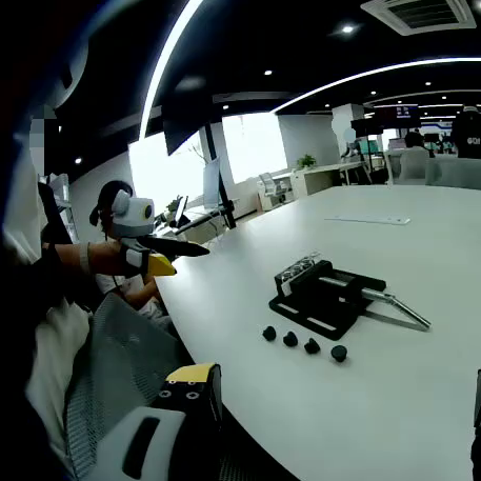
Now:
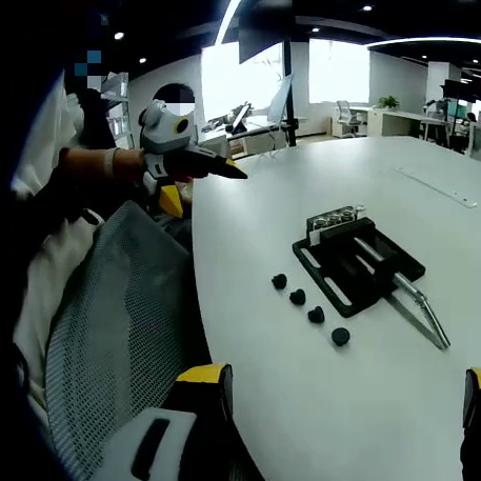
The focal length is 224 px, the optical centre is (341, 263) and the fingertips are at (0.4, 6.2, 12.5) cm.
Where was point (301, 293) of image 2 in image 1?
[292, 334]
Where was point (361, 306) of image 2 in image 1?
[345, 328]
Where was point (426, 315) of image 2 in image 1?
[402, 310]
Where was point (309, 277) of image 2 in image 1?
[293, 322]
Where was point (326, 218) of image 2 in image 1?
[290, 270]
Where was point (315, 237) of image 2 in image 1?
[286, 288]
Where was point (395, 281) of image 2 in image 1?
[364, 296]
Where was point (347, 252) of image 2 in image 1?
[316, 292]
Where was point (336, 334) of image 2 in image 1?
[335, 351]
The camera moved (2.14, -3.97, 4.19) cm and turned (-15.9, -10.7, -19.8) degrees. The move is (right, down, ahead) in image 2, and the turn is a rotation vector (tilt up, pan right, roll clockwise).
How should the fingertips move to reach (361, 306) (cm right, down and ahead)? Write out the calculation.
Match in image 1: (345, 328)
Lens distortion: small
With the camera's turn undone = (345, 328) rotated by (15.9, 10.7, 19.8) degrees = (375, 270)
Shift in y = 270 − 306 = -36 px
Pixels from centre = 270 − 263 = 7 px
Depth = (focal length × move down − pixels from centre × move ahead) / shift = (224 × (-3.97) − 7 × 4.19) / (-36) = (-889.28 − 29.33) / (-36) = -918.61 / (-36) = 25.5 cm
Right of the camera = (x − centre x) × depth / focal length = (361 − 341) × 25.5 / 224 = 2.3 cm
Down from the camera = (y − centre y) × depth / focal length = (306 − 263) × 25.5 / 224 = 4.9 cm
Offset = (right, down, depth) − fingertips = (2.3, 4.9, 25.5) − (0.4, 6.2, 12.5) = (1.9, -1.3, 13.0) cm
Between the fingers? no
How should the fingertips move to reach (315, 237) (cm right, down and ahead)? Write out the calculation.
Match in image 1: (286, 288)
Lens distortion: small
With the camera's turn undone = (286, 288) rotated by (15.9, 10.7, 19.8) degrees = (333, 214)
Shift in y = 214 − 237 = -23 px
Pixels from centre = 214 − 263 = -49 px
Depth = (focal length × move down − pixels from centre × move ahead) / shift = (224 × (-3.97) − (-49) × 4.19) / (-23) = (-889.28 − (-205.31)) / (-23) = -683.97 / (-23) = 29.7 cm
Right of the camera ≈ -3.6 cm
Down from the camera ≈ -3.5 cm
Offset = (right, down, depth) − fingertips = (-3.6, -3.5, 29.7) − (0.4, 6.2, 12.5) = (-4.0, -9.7, 17.2) cm
Between the fingers? no
